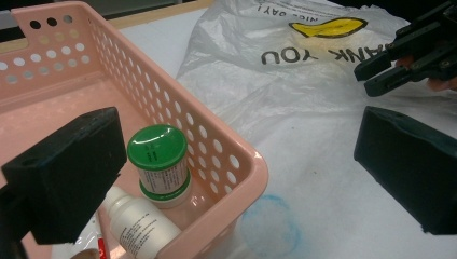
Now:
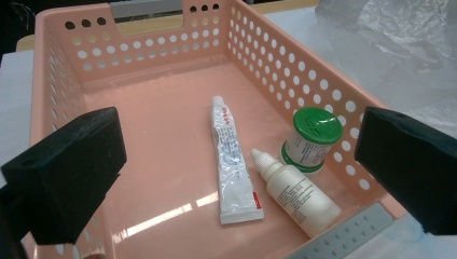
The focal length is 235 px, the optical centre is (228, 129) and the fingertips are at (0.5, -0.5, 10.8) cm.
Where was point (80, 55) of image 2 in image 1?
out of view
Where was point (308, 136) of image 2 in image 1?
[141, 165]
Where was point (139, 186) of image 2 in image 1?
out of view
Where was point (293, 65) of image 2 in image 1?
[143, 78]
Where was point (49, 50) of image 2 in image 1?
out of view
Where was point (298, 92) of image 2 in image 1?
[155, 107]
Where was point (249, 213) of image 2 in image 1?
out of view
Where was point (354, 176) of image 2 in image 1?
[219, 182]
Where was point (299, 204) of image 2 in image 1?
[136, 249]
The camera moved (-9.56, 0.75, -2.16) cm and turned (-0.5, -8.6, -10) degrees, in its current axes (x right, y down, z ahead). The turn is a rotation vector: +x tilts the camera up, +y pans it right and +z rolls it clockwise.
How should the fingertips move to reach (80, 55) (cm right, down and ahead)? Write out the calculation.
Same point in image 1: out of view, so can't triangulate
Depth: about 25.9 cm
Right of the camera: about -16.6 cm
Down from the camera: about -8.3 cm
Offset = (right, down, depth) - fingertips = (-16.6, -8.3, 25.9) - (0.5, -0.5, 10.8) = (-17.1, -7.8, 15.1) cm
Is that point where the fingertips would close? no
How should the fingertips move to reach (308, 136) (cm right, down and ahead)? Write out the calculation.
Same point in image 1: (141, 165)
Lens distortion: small
With the camera's turn undone = (141, 165) rotated by (0.5, 8.6, 10) degrees = (175, 149)
Shift in x = 175 - 308 = -133 px
Pixels from centre = 175 - 228 = -53 px
Depth = (focal length * move right - pixels from centre * move ahead) / shift = (235 * (-9.56) - (-53) * (-2.16)) / (-133) = (-2246.6 - 114.48) / (-133) = -2361.08 / (-133) = 17.8 cm
Right of the camera = (x - centre x) * depth / focal length = (308 - 228) * 17.8 / 235 = 6.1 cm
Down from the camera = (y - centre y) * depth / focal length = (136 - 129) * 17.8 / 235 = 0.5 cm
Offset = (right, down, depth) - fingertips = (6.1, 0.5, 17.8) - (0.5, -0.5, 10.8) = (5.6, 1.0, 7.0) cm
Is that point where the fingertips would close? no
